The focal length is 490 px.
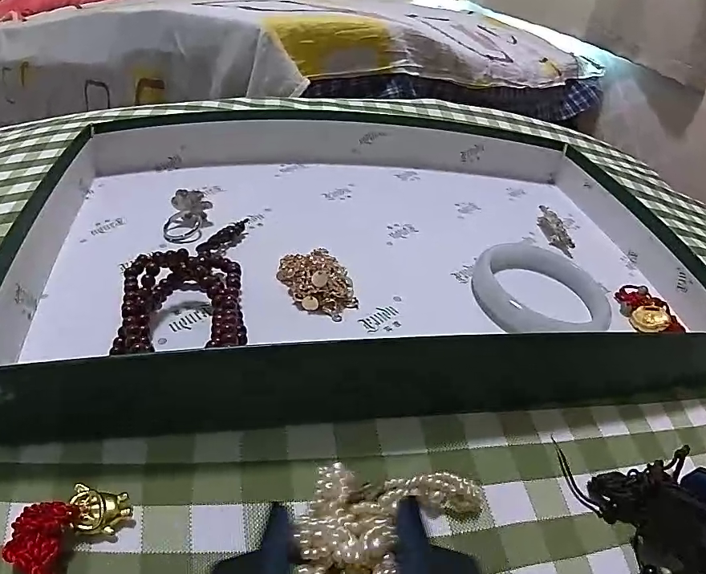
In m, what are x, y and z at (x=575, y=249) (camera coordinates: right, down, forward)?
(0.132, -0.027, 0.274)

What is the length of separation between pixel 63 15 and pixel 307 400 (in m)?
1.123

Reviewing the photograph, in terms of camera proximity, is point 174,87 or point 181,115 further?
point 174,87

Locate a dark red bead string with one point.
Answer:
(177, 299)

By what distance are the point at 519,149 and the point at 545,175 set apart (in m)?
0.032

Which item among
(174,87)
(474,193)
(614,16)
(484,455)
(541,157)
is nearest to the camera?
(484,455)

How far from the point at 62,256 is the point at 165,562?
160 millimetres

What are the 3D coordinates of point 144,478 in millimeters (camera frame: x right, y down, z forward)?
(-61, 53, 124)

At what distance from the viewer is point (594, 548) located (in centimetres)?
12.2

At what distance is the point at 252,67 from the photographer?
1.714ft

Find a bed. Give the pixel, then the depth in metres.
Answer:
[257, 42], 0.510 metres

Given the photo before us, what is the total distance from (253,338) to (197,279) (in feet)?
0.116

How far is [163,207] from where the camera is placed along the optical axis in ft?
0.807

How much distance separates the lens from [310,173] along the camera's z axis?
0.296 metres

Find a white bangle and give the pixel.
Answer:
(540, 286)

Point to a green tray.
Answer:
(355, 380)

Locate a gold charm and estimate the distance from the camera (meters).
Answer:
(58,531), 0.099 meters

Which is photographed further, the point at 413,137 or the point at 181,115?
the point at 413,137

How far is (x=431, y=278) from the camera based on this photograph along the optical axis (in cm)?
22.2

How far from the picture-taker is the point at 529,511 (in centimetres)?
13.1

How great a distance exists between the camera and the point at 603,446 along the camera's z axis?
0.157 m

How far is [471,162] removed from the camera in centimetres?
33.4
